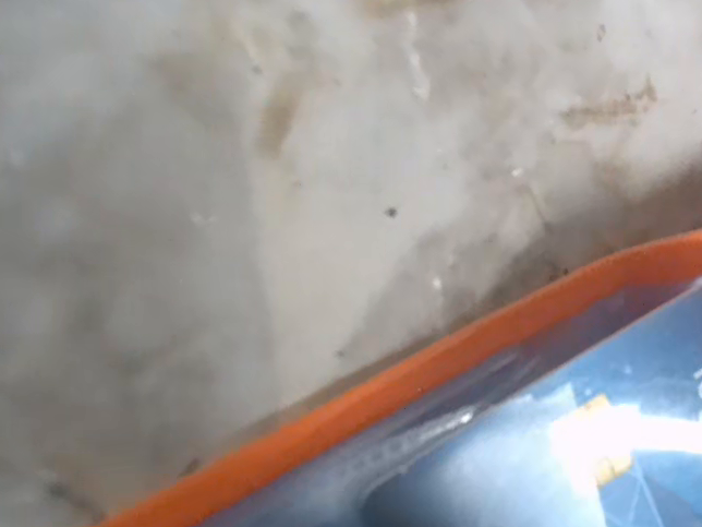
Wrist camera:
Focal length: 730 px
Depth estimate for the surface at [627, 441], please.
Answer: Approximately 3.4 in.
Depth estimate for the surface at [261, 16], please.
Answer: Approximately 3.2 in.
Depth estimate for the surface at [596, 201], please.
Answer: Approximately 4.0 in.
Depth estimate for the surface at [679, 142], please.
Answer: Approximately 4.2 in.
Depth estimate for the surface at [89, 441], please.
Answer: Approximately 3.1 in.
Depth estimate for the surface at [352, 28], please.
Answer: Approximately 3.3 in.
